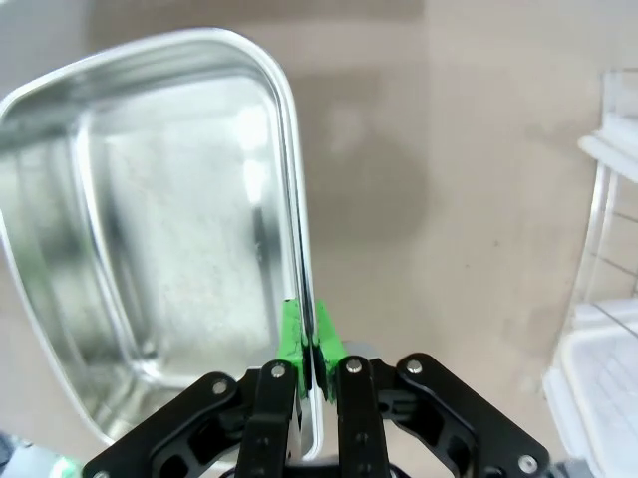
### How far does the spot at pixel x=309, y=72 lie from the point of view of this shot?
About 0.20 m

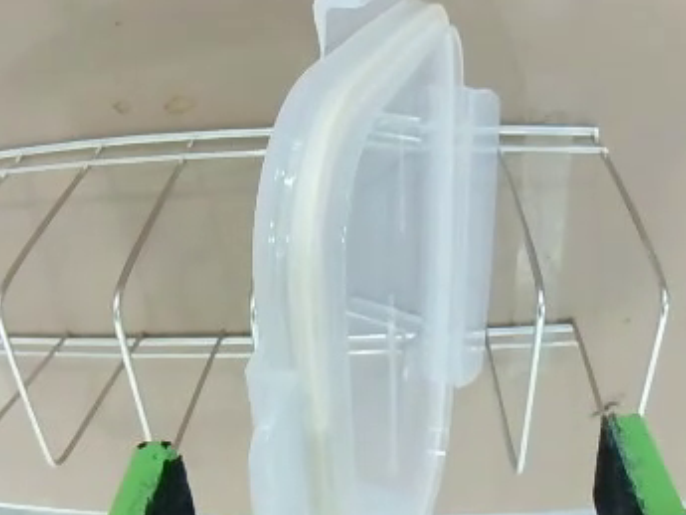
### How far does the spot at pixel x=488, y=152 lie from the point of view of this shot?
About 0.26 m

